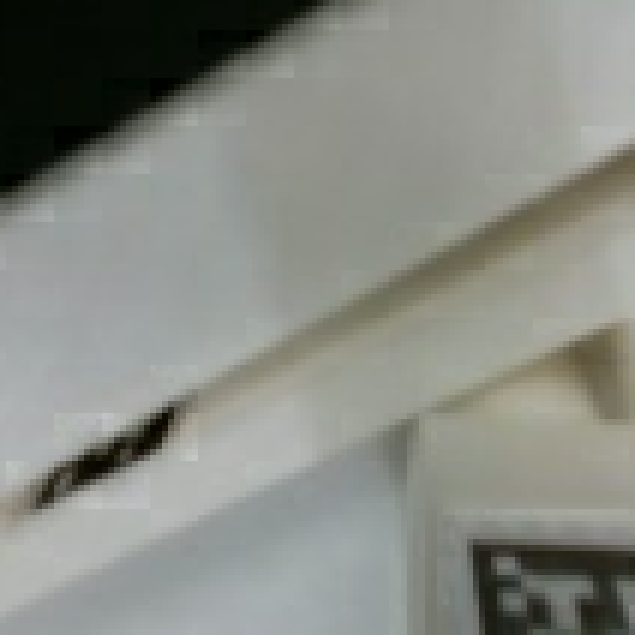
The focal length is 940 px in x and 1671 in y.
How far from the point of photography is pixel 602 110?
121 millimetres

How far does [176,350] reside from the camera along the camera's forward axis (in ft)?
0.43

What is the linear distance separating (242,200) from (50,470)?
0.04 m

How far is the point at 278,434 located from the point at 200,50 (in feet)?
0.14

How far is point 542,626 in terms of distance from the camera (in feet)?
0.34

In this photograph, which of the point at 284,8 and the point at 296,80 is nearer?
the point at 296,80

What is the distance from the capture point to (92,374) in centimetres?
13.2

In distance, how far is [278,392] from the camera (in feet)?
0.43

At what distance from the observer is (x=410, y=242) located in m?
0.13

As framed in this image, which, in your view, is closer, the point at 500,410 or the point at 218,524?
the point at 500,410

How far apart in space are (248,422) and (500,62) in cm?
4.4

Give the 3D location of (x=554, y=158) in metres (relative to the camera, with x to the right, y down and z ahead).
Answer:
(0.031, -0.012, 0.123)

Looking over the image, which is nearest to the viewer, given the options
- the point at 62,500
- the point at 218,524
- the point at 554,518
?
the point at 554,518

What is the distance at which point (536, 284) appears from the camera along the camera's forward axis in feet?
0.41

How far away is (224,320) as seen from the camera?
0.13 metres

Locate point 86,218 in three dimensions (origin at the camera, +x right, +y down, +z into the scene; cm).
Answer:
(-3.1, -0.8, 12.9)

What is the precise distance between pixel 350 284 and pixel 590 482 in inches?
1.35

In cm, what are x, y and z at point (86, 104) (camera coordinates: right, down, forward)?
(-3.8, -2.0, 15.5)

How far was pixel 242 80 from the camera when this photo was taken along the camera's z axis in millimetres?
126

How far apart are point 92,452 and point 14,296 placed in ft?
0.05

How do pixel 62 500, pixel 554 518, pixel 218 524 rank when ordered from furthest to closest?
pixel 218 524 > pixel 62 500 > pixel 554 518
